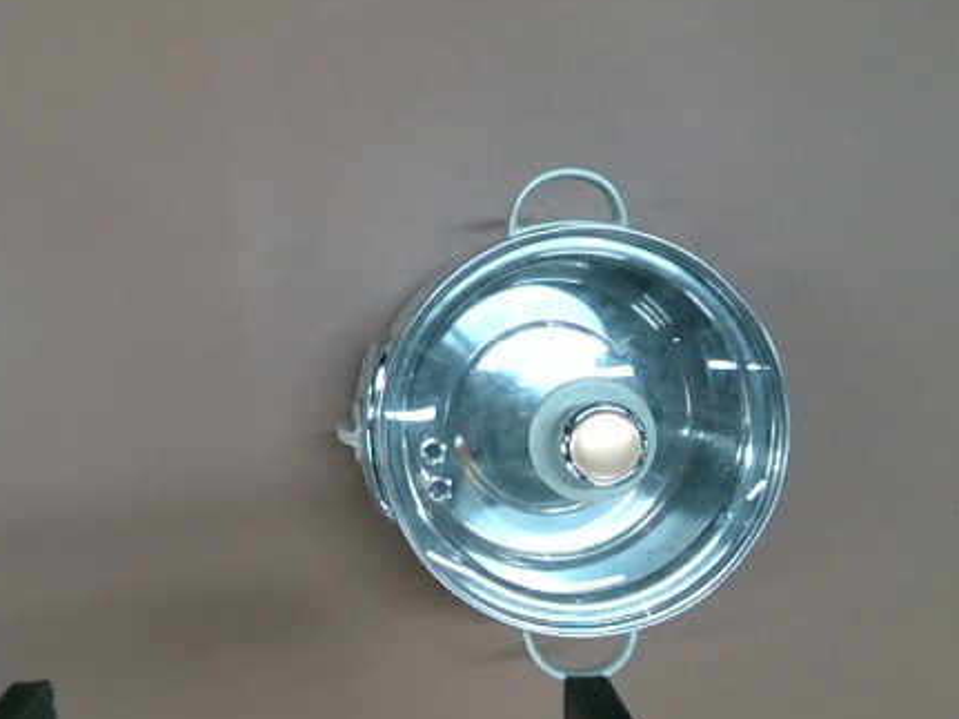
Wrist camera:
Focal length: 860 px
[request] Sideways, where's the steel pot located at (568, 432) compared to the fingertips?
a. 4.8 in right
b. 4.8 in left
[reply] a. 4.8 in right
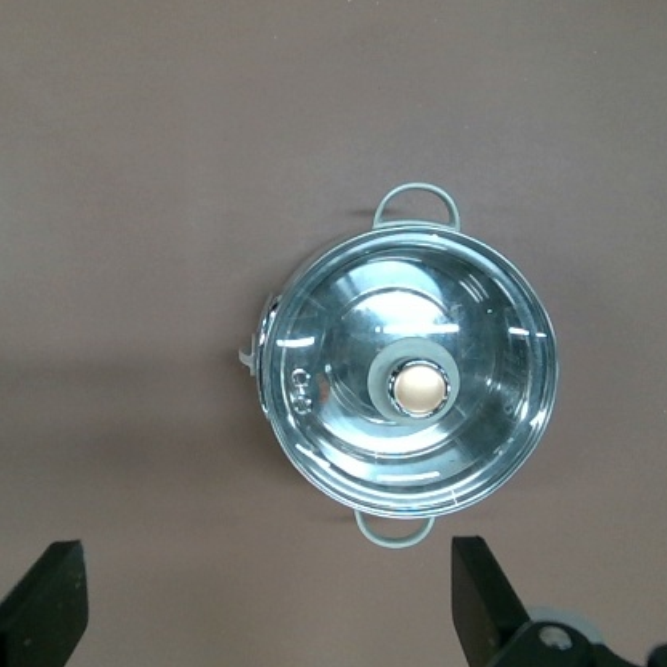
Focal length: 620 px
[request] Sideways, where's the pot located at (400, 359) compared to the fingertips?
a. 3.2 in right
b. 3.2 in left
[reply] a. 3.2 in right
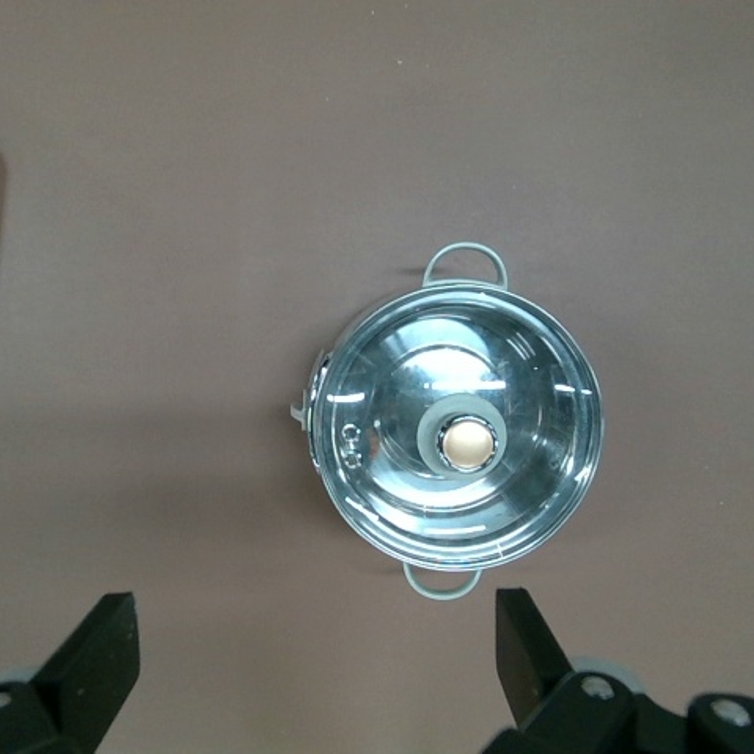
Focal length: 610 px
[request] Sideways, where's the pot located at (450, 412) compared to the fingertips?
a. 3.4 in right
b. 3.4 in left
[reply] a. 3.4 in right
